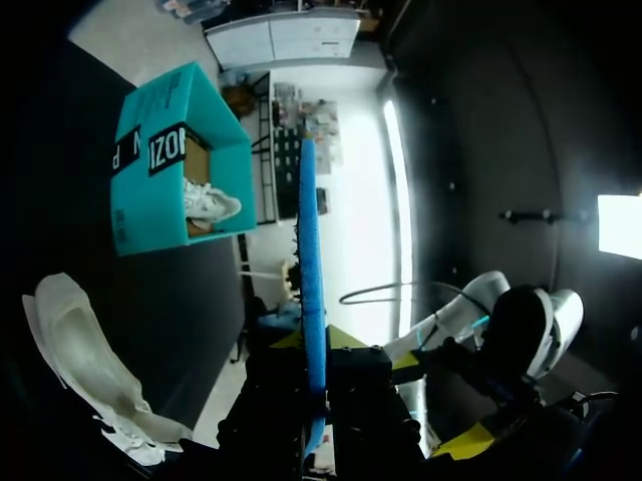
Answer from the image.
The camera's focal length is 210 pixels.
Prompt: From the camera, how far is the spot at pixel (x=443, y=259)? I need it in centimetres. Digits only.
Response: 303.7

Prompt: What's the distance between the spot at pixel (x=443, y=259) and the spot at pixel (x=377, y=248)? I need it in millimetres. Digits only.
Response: 1134

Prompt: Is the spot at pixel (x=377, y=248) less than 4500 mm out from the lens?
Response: yes

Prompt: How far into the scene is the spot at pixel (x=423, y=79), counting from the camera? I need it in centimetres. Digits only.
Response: 245.0

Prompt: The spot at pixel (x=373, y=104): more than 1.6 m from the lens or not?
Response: yes

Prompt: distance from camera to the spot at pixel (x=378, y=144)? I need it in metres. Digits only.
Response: 3.133

